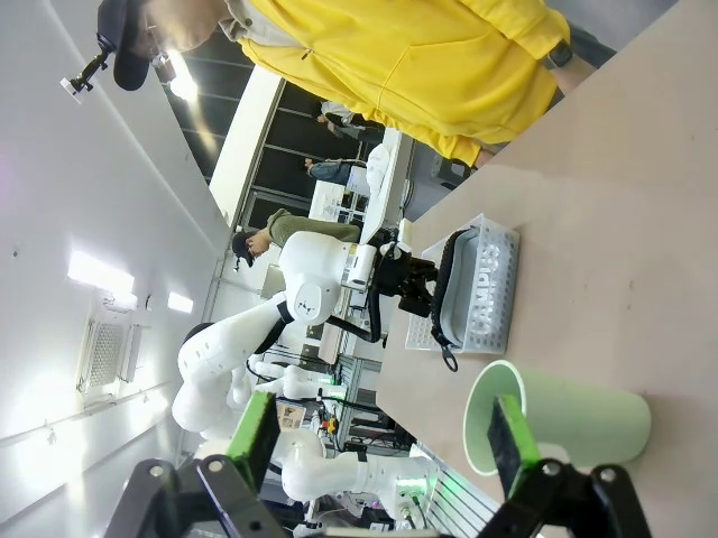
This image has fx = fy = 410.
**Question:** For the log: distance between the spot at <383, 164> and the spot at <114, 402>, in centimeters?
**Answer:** approx. 284.6 centimeters

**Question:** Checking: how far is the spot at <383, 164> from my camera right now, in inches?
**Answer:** approx. 83.0 inches

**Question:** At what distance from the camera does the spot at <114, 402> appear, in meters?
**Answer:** approx. 2.873 meters

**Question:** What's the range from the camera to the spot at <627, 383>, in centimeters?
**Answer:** approx. 32.0 centimeters

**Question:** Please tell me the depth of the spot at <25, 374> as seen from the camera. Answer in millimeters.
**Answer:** approx. 1664 millimeters

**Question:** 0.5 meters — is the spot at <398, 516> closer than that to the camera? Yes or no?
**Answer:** no

